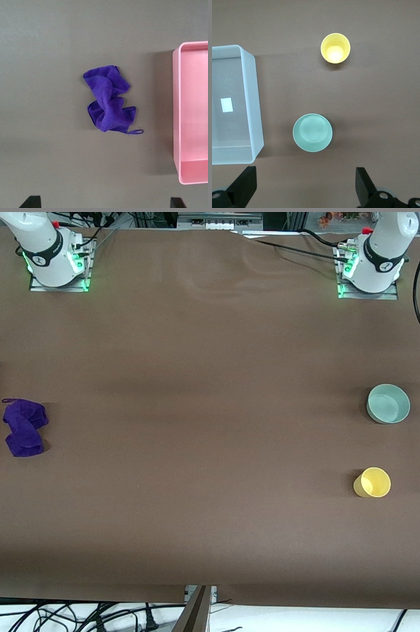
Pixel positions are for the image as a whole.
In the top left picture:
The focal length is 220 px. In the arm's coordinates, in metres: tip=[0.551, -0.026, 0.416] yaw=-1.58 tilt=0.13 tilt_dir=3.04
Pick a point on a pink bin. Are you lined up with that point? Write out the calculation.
Pink bin: pixel (177, 110)
Spot straight below the gripper: (118, 108)
Error right in the image: about 0.135 m
Error up in the image: about -0.001 m
Image right, in the arm's axes = (cos(yaw), sin(yaw)) = (cos(-1.58), sin(-1.58)) = (-0.009, -1.000)
Image up, in the arm's axes = (-sin(yaw), cos(yaw)) = (1.000, -0.009)
Move = error right * image right + error up * image up = 0.135 * (-0.009, -1.000) + (-0.001) * (1.000, -0.009) = (-0.002, -0.135) m
New position = tip + move = (0.551, -0.026) + (-0.002, -0.135) = (0.549, -0.161) m
Distance to move = sqrt((-0.002)^2 + (-0.135)^2) = 0.135 m
Lined up (within 0.02 m)? 0.135 >= 0.02, so no
